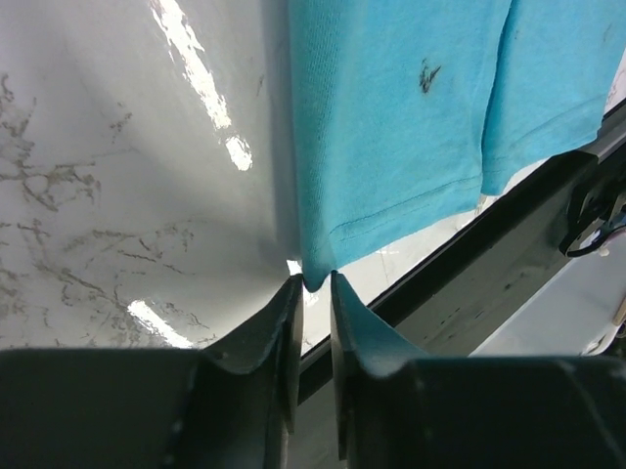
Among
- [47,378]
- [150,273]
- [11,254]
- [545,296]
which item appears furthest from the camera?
[545,296]

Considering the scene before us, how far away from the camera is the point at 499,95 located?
164mm

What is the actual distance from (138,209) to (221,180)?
0.081 feet

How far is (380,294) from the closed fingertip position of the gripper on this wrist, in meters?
0.06

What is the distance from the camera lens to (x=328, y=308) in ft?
0.59

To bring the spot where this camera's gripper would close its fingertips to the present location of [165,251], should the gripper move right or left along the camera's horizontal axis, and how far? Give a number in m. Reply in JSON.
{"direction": "left", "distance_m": 0.045}

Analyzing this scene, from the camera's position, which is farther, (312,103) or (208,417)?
(312,103)

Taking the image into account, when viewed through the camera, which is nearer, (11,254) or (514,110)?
(11,254)

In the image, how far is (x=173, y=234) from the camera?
0.378 ft

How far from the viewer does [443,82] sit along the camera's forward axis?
0.465 ft

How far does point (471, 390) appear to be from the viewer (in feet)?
0.10

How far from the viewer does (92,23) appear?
80mm

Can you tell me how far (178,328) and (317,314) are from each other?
0.06 metres

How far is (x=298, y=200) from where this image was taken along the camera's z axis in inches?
5.19

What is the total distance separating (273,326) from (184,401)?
61 millimetres

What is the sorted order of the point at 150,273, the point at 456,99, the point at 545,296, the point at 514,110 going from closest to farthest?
the point at 150,273 < the point at 456,99 < the point at 514,110 < the point at 545,296

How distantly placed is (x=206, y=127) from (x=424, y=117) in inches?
3.23

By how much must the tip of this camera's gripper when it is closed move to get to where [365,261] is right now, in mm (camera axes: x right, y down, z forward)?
(23, -7, 28)

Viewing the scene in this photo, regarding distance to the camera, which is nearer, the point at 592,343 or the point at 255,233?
the point at 255,233

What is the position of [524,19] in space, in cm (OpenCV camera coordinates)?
(8.1, -8.5, 14.9)

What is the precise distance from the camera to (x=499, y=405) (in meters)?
0.03

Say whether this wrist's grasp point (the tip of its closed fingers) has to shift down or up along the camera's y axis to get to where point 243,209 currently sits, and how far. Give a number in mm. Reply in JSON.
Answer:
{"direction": "up", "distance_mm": 27}

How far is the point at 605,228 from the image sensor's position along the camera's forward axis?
329 millimetres

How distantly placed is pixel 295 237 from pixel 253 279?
22 millimetres

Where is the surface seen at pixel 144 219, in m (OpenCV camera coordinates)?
(-0.049, -0.005, 0.108)

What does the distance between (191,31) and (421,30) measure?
0.243ft

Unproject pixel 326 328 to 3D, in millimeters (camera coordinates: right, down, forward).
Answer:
(4, 45, 186)
